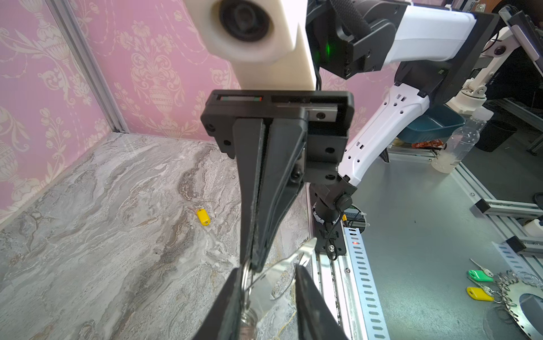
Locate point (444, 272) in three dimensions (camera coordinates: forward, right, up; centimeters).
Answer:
(42.2, 38.9, -21.9)

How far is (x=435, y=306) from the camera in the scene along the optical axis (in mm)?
377

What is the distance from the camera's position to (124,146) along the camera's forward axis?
654mm

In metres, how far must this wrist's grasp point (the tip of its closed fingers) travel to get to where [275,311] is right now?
0.330

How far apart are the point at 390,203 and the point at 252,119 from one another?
1.895 ft

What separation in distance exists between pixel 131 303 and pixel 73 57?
682mm

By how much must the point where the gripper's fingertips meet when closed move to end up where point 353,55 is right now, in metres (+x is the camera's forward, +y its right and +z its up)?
(0.079, 0.077, 0.146)

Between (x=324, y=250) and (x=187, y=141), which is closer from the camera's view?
(x=324, y=250)

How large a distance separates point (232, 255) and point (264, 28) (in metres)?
0.428

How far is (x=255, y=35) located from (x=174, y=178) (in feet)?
1.874

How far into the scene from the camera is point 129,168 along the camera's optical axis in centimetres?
58.5

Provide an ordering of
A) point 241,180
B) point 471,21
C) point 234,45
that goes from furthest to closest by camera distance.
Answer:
1. point 471,21
2. point 241,180
3. point 234,45

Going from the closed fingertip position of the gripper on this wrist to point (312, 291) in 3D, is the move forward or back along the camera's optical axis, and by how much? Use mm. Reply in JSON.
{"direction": "back", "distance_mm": 20}

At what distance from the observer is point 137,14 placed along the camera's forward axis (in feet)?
1.736

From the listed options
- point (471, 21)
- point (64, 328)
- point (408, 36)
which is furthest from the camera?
point (64, 328)

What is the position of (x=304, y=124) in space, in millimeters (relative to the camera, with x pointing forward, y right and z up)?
(113, 21, 23)

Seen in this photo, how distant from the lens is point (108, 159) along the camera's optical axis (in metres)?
0.605

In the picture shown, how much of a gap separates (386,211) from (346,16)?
0.508 metres

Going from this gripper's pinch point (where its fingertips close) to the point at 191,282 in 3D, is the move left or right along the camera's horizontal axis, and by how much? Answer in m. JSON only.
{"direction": "left", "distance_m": 0.154}

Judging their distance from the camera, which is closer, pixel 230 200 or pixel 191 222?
pixel 191 222

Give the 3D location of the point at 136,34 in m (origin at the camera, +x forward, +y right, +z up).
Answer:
(0.560, -0.391, 0.364)

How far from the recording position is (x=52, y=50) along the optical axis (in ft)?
1.709

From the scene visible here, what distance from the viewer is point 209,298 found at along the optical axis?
0.364 meters

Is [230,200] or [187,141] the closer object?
[230,200]

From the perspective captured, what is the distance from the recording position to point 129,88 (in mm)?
665

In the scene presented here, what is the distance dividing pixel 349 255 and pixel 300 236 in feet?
0.377

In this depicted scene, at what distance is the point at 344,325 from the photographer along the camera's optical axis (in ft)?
1.141
